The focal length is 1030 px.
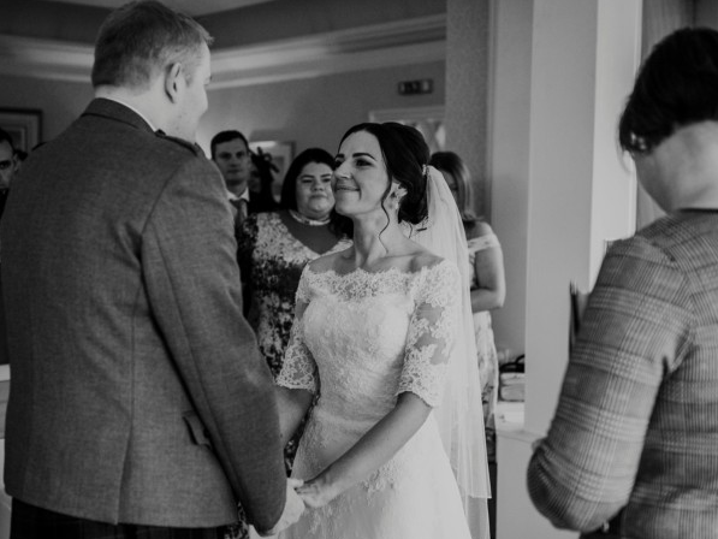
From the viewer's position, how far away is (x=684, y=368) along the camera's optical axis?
1295mm

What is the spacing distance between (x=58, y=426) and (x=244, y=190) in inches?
153

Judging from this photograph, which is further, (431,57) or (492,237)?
(431,57)

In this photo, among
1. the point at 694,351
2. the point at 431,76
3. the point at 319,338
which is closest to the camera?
the point at 694,351

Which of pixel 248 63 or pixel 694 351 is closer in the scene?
pixel 694 351

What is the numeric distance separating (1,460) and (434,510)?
123 centimetres

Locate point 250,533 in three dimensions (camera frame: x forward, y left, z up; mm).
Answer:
(3815, 404, -985)

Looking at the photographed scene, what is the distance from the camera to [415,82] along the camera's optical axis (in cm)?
809

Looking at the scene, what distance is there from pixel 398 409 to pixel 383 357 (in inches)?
5.7

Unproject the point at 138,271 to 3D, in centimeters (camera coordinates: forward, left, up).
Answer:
(160, 34, 0)

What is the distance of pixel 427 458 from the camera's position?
2.36m

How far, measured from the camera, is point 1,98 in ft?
32.9

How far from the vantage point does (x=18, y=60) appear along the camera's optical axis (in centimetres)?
1005

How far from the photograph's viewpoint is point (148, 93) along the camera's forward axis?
171 centimetres

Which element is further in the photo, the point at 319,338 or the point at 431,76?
the point at 431,76

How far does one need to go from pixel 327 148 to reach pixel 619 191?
626cm

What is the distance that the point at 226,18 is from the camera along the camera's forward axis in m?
10.2

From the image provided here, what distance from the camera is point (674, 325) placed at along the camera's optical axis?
1274mm

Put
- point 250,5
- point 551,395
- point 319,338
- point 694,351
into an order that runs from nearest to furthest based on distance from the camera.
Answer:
point 694,351 → point 319,338 → point 551,395 → point 250,5

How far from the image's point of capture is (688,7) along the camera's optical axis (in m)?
3.44

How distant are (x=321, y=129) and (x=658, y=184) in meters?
7.96

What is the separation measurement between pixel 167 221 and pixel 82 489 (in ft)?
1.46

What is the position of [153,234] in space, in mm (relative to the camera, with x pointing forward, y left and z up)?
(1586, 319, 55)
